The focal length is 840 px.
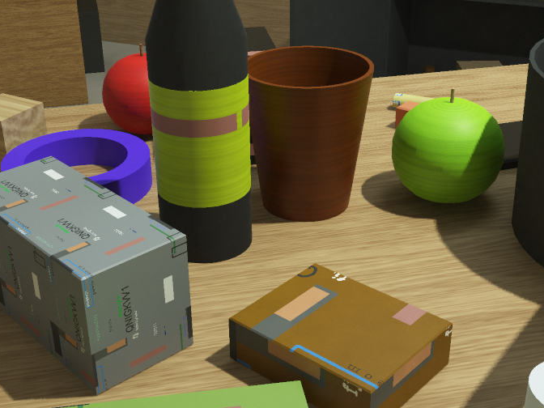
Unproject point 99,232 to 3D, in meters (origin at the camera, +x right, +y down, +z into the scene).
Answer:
(-0.088, 0.015, 0.425)

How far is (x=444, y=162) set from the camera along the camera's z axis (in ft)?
1.828

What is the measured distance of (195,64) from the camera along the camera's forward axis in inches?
18.48

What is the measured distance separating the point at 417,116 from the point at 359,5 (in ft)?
5.569

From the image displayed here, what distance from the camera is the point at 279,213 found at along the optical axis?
1.904ft

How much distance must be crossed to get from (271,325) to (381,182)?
234 millimetres

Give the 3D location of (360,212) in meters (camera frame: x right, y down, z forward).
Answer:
(0.062, 0.006, 0.588)

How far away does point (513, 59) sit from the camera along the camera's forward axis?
2474 millimetres

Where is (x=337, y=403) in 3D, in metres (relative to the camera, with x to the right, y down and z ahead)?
(0.031, 0.095, 0.398)

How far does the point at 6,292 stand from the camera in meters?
0.470

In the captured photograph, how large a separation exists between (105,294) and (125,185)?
200mm

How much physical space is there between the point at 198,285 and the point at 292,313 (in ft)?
0.302

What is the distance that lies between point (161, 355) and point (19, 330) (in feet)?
0.289

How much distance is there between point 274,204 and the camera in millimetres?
579

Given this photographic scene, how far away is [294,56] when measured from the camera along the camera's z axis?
595 millimetres

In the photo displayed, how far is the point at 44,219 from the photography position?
0.438m

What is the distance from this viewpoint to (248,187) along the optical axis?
1.733 ft

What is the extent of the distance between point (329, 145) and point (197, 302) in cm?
13.6
